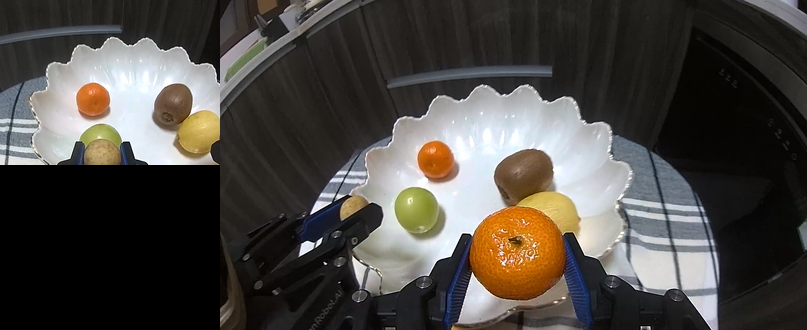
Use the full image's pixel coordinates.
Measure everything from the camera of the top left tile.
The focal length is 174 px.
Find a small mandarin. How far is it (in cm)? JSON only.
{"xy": [92, 98], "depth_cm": 22.5}
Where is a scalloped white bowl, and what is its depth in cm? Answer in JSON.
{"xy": [132, 69], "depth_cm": 29.5}
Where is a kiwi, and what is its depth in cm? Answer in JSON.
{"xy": [173, 104], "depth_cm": 20.8}
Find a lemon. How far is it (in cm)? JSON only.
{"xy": [199, 131], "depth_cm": 18.3}
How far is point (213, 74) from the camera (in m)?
0.241
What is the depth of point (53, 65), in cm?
23.3
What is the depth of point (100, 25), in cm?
62.6
